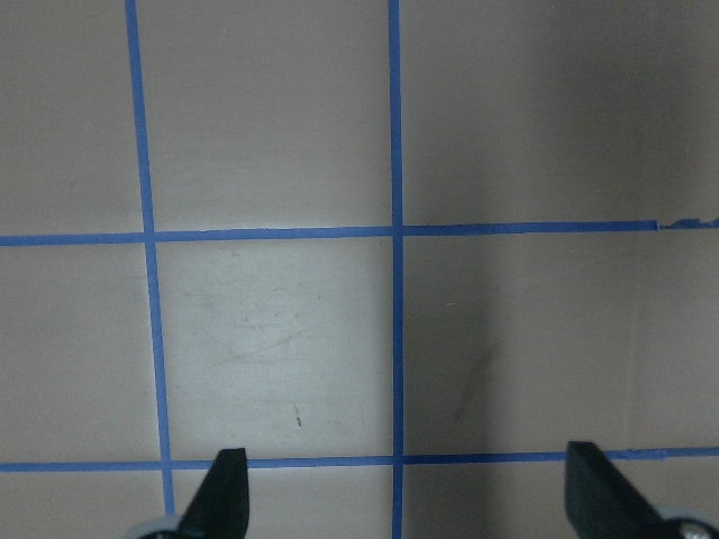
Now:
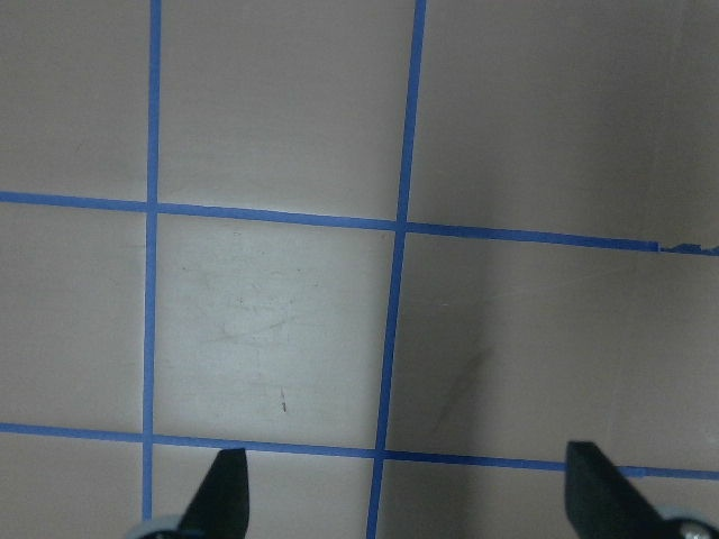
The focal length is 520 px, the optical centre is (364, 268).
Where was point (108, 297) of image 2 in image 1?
[114, 329]
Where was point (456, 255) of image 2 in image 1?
[455, 254]
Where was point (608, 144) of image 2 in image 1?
[595, 128]
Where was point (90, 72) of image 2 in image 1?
[76, 110]
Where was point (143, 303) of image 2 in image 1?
[149, 332]
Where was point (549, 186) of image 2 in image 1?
[541, 177]
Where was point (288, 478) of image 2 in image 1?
[310, 493]
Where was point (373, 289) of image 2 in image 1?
[376, 295]
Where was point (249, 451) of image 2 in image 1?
[268, 469]
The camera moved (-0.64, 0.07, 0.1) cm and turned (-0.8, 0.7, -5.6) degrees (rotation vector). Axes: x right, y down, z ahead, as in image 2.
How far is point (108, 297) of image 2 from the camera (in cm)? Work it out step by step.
Same point in image 1: (114, 329)
Lens distortion: small
Corrected for the turn = (114, 329) rotated by (0.8, -0.7, 5.6) degrees = (102, 297)
Disparity in x = 102 - 108 = -6 px, too small to triangulate
Estimated depth ≈ 51.3 cm
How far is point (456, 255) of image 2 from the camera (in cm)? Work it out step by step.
Same point in image 1: (455, 254)
Lens distortion: small
Corrected for the turn = (455, 254) rotated by (0.8, -0.7, 5.6) degrees = (450, 255)
Disparity in x = 450 - 456 = -6 px, too small to triangulate
Estimated depth ≈ 51.1 cm
